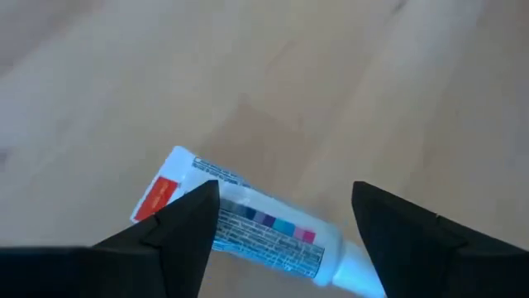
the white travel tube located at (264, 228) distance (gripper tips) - 17 millimeters
